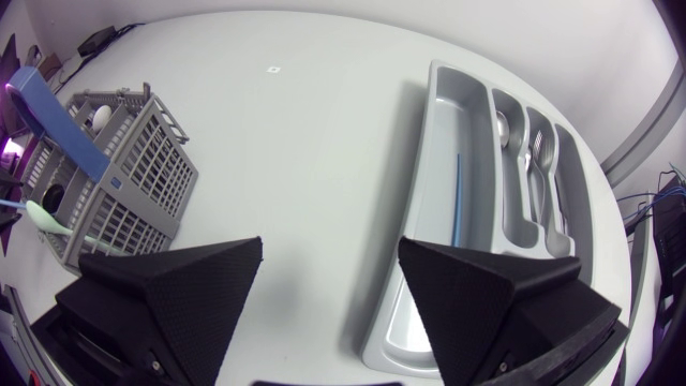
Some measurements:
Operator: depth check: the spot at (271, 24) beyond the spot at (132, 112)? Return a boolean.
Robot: true
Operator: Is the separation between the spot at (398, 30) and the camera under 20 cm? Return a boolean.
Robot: false
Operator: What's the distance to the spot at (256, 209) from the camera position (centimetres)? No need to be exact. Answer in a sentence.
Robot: The spot at (256, 209) appears at a camera distance of 23 cm.
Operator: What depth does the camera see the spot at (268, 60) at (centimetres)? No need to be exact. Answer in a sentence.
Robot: The distance from the camera to the spot at (268, 60) comes out to 36 cm.
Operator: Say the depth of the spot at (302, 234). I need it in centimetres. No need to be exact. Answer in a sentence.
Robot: Looking through the camera, the spot at (302, 234) is about 22 cm away.
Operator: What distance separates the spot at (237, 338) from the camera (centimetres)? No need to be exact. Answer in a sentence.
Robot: In this image, the depth of the spot at (237, 338) is roughly 17 cm.
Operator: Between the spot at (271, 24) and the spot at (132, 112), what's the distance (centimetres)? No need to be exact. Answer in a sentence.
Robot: The distance from the spot at (271, 24) to the spot at (132, 112) is 40 cm.
